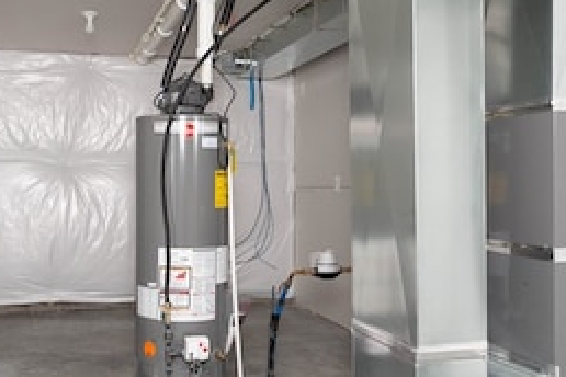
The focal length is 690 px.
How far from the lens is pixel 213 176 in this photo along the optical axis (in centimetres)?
337

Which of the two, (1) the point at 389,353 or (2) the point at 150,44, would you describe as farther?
(2) the point at 150,44

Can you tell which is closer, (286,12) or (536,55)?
(536,55)

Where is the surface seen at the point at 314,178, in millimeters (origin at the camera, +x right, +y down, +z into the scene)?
(264, -87, 5922)

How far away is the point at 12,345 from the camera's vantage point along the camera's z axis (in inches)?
181

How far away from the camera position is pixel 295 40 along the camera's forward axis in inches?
186

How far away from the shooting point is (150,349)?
331 centimetres

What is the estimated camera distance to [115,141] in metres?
5.92

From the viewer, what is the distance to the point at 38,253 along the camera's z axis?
226 inches

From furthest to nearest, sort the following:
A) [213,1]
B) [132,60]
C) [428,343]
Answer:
[132,60] → [213,1] → [428,343]

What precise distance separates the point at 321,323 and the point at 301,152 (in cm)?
159

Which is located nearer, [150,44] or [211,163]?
[211,163]

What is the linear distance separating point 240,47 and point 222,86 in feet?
3.19

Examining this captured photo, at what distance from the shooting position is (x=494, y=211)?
2.55m

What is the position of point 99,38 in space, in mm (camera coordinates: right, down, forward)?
(-1390, -1139, 5171)

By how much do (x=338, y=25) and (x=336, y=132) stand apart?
4.75 feet

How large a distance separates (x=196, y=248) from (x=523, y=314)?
1540 mm

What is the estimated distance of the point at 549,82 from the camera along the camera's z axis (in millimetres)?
2268

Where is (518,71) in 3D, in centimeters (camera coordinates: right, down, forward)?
(80, -40, 241)

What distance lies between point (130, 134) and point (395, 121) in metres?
4.03

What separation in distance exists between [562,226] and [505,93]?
20.4 inches

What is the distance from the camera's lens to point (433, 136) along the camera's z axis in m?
2.26

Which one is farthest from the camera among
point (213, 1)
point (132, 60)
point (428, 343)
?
point (132, 60)
